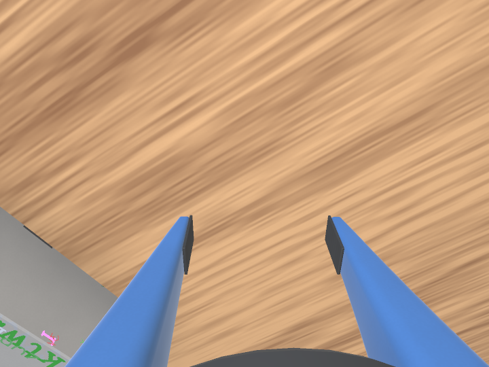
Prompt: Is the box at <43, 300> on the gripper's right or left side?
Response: left

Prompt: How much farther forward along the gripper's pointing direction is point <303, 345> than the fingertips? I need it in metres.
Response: 0.026 metres

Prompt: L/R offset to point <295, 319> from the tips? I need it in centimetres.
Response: right by 2.6 centimetres

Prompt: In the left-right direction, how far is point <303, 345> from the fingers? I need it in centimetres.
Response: right by 3.3 centimetres

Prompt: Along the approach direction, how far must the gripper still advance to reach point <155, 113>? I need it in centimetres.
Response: 2.1 centimetres

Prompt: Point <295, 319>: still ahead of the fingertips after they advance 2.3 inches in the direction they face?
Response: nope

